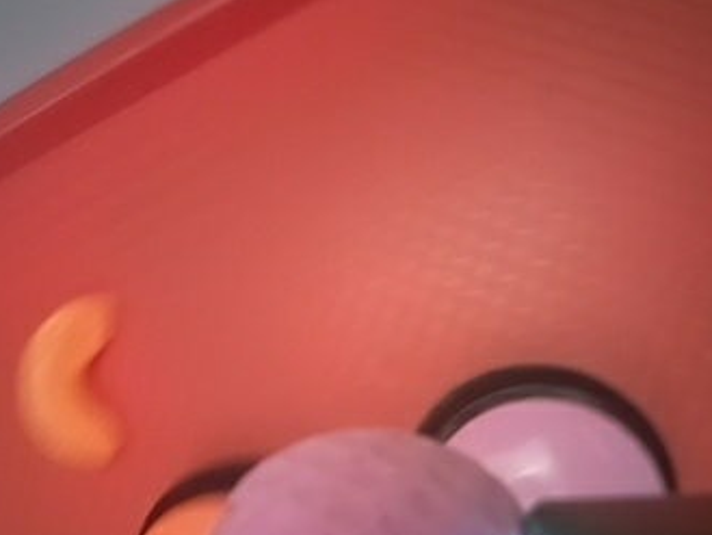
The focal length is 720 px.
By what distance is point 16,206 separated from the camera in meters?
0.282

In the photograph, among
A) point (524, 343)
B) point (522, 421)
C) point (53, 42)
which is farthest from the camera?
point (53, 42)

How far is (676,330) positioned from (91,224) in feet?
0.699

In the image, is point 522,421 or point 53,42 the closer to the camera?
point 522,421

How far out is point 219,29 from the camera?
0.266 metres

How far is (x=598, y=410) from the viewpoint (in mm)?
203

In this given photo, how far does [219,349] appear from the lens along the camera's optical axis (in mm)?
260

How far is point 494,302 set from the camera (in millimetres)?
241

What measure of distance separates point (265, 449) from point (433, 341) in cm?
7.2

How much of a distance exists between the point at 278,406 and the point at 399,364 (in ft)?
0.152

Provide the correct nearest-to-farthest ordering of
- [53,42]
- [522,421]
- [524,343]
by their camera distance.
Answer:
[522,421]
[524,343]
[53,42]

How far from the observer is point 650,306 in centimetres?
23.1

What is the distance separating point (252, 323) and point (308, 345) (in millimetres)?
22

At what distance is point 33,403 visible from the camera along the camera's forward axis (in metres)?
0.257

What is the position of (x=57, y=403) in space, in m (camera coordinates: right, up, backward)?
(-0.110, -0.049, -0.258)

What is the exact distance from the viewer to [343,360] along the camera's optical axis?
0.250m

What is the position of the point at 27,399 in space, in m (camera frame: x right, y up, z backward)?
(-0.121, -0.047, -0.258)

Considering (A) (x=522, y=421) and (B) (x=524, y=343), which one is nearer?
(A) (x=522, y=421)

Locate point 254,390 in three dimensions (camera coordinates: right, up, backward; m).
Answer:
(-0.037, -0.044, -0.255)

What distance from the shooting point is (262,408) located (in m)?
0.254

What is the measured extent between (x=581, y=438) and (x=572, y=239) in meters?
0.070

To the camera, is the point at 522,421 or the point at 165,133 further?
the point at 165,133

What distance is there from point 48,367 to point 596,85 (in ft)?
0.709
